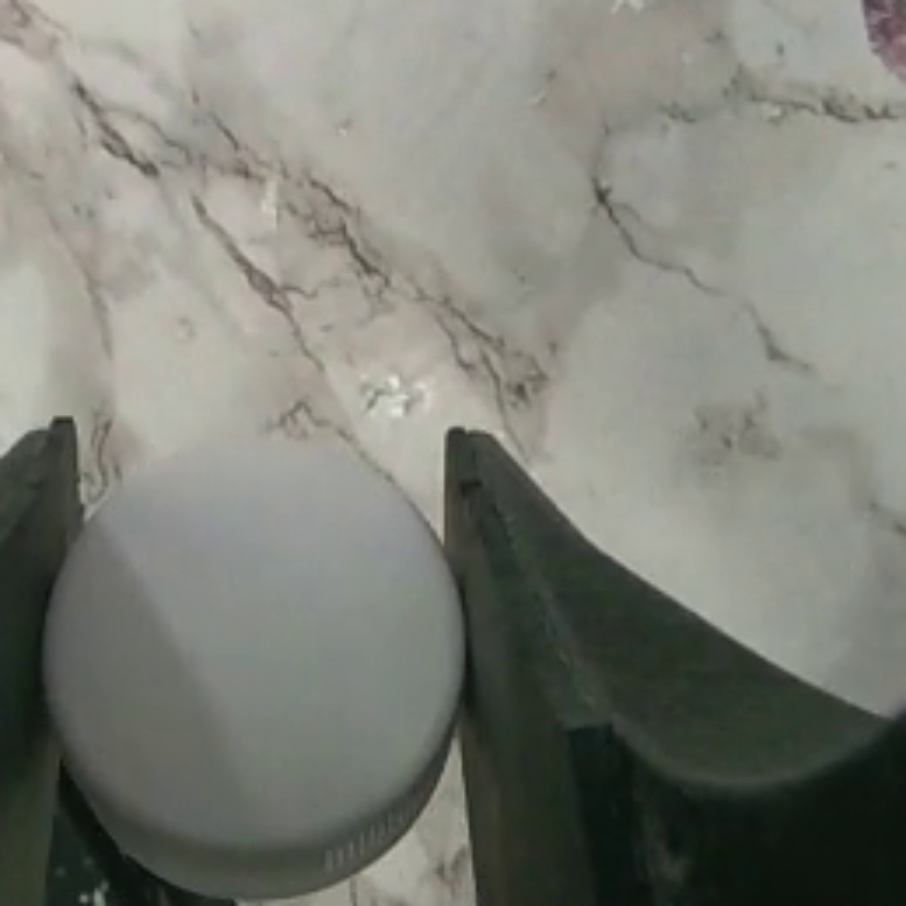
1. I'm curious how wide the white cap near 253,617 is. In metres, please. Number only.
0.036
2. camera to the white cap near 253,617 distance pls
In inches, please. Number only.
4.8
